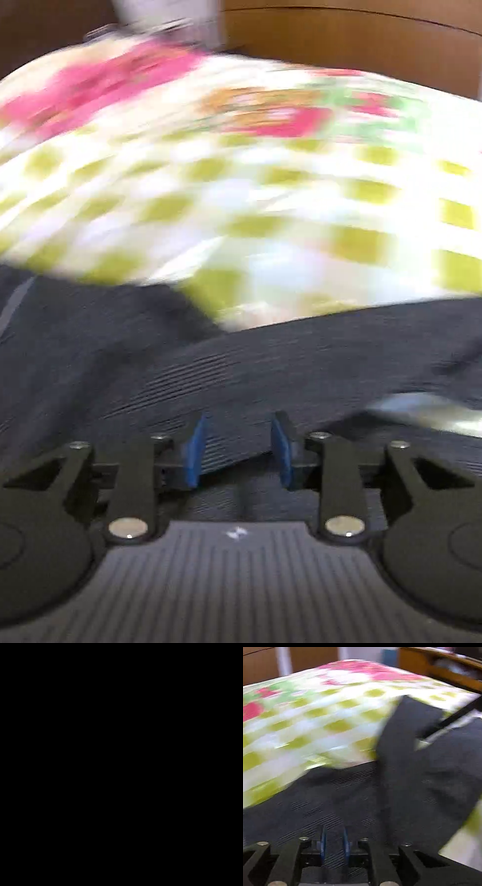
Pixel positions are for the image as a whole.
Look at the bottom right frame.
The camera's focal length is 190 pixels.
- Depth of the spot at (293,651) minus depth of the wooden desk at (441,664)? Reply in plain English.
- About 1045 mm.
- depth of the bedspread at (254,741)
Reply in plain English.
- The depth is 392 mm.
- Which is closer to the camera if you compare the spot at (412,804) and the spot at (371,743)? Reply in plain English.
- The spot at (412,804), by the look of it.
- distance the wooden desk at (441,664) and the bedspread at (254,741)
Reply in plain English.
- Best guess: 1491 mm.
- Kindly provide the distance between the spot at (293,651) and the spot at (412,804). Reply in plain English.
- Estimated: 2933 mm.
